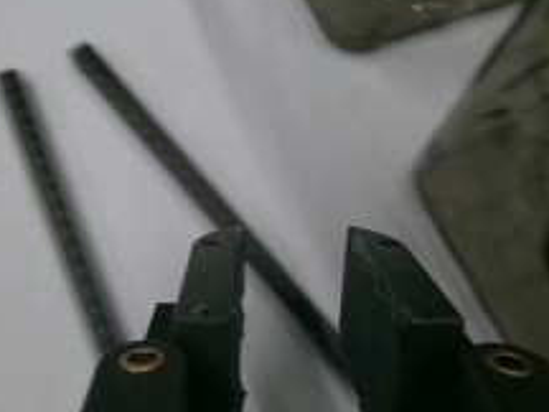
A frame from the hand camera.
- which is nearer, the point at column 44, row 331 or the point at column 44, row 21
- The point at column 44, row 331 is closer.
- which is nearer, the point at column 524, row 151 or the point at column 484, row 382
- The point at column 484, row 382 is closer.
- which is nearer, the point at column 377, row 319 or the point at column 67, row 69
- The point at column 377, row 319 is closer.
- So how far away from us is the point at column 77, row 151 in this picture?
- Estimated at 13.7 centimetres.
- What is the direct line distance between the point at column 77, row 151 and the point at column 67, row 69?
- It comes to 2.5 centimetres.
